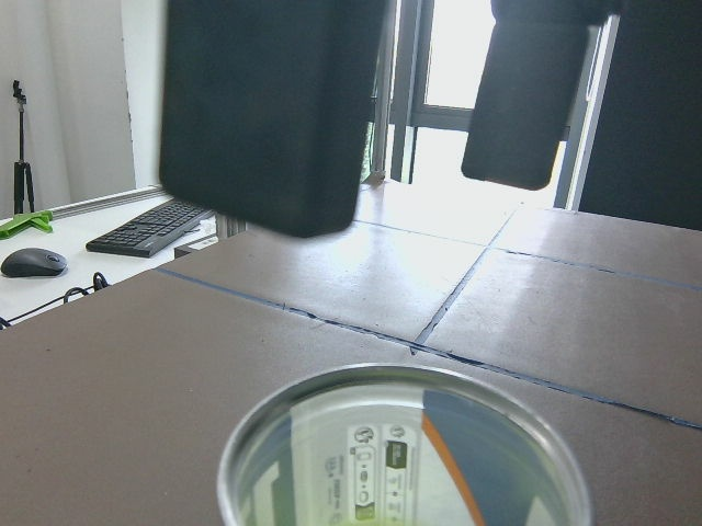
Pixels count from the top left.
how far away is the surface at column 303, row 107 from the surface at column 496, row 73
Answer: ~10.3 centimeters
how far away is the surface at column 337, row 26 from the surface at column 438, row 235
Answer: ~90.0 centimeters
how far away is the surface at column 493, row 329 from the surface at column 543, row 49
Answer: ~50.0 centimeters
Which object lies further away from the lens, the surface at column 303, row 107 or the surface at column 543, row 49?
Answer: The surface at column 543, row 49
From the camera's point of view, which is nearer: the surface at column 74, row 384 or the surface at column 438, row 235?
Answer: The surface at column 74, row 384
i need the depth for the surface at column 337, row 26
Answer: ~8.2 centimeters
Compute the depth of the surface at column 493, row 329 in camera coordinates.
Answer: ~62.2 centimeters
